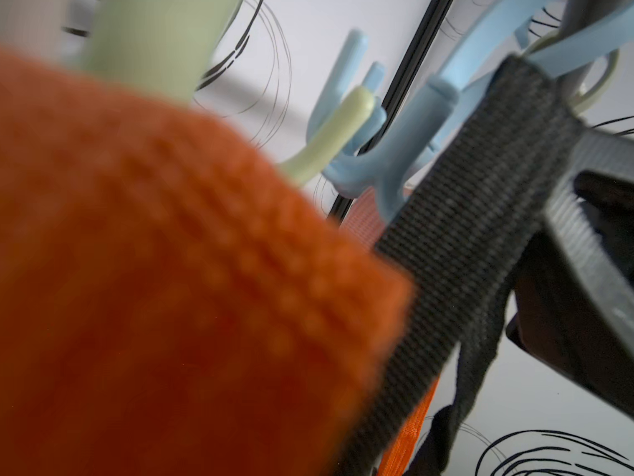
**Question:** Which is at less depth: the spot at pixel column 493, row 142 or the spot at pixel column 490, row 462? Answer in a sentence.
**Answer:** It looks like the spot at pixel column 493, row 142 is nearer.

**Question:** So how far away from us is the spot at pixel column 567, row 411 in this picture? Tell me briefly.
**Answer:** About 47.6 centimeters from the camera.

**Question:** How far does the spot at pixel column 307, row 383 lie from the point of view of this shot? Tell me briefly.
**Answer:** Close to 4.9 centimeters.

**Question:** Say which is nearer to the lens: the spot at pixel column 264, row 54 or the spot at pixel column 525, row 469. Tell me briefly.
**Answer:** Going with the spot at pixel column 264, row 54.

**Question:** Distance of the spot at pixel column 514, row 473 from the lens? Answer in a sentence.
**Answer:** The depth is 51.3 centimeters.

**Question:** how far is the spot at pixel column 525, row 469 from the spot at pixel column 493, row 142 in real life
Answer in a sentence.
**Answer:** I get 68.3 centimeters.

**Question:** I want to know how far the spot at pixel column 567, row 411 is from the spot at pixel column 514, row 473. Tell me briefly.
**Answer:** approx 14.6 centimeters

